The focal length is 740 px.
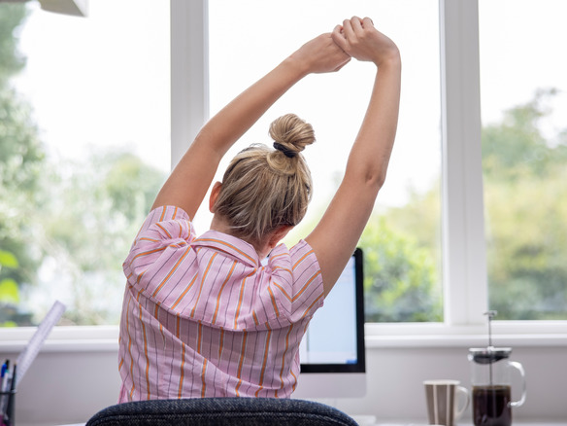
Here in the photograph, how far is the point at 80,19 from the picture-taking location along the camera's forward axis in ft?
8.42

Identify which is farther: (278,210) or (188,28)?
(188,28)

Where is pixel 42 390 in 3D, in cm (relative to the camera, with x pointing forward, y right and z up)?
(225, -73, -54)

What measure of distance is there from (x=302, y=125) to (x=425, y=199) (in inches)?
54.2

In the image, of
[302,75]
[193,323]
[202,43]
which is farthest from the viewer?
[202,43]

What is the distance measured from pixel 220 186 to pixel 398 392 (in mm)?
1321

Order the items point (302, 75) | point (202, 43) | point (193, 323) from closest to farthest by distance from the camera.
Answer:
1. point (193, 323)
2. point (302, 75)
3. point (202, 43)

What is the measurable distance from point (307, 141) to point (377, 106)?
12cm

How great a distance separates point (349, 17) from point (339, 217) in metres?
1.67

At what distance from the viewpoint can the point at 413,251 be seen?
242cm

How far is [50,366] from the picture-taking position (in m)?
2.26

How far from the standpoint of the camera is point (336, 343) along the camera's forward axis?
1993 millimetres

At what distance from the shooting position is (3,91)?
2561mm

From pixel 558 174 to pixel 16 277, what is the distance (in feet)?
5.97

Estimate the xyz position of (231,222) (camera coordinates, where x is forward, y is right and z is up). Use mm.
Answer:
(1071, -75, -13)

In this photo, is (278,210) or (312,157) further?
(312,157)

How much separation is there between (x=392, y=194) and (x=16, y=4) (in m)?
1.46

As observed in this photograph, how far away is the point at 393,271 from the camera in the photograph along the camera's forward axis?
240cm

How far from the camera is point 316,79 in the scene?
248cm

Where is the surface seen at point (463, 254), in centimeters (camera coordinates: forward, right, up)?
(237, 57, -13)

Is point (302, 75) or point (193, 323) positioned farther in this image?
point (302, 75)

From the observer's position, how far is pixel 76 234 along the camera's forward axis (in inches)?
98.0

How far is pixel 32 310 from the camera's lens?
2474 millimetres
